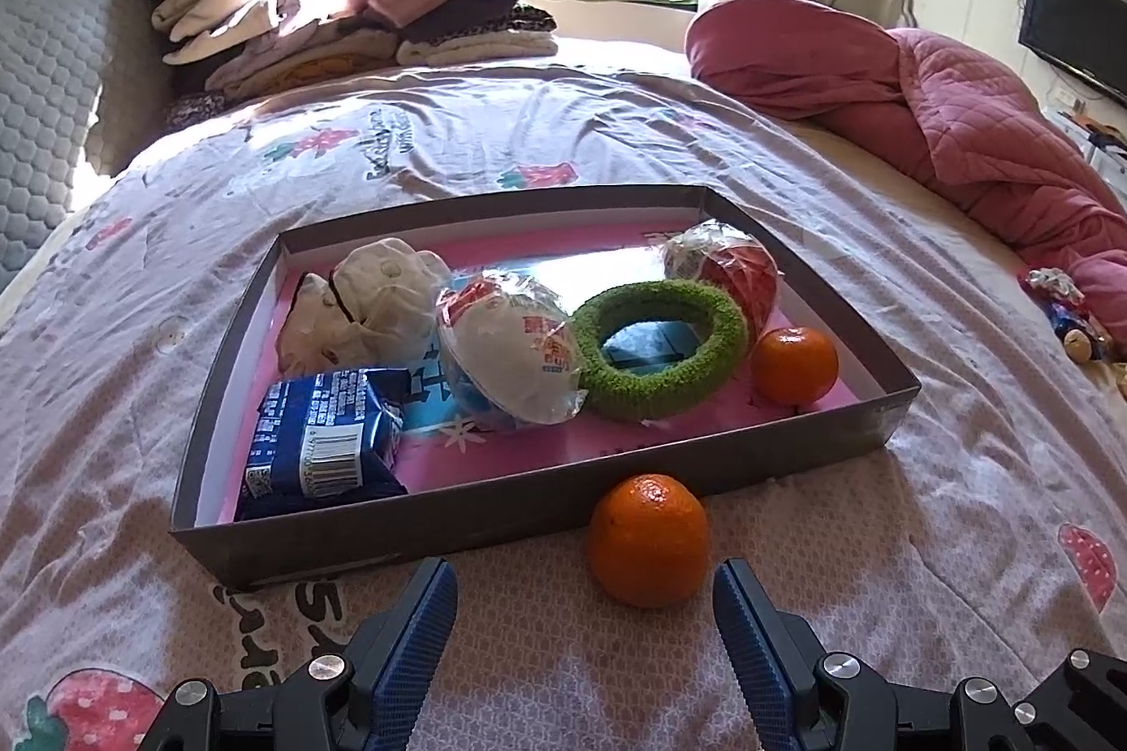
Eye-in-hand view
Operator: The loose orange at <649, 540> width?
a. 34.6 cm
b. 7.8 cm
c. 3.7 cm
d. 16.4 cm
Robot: c.
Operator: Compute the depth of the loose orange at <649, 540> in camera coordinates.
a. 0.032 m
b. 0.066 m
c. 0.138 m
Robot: c.
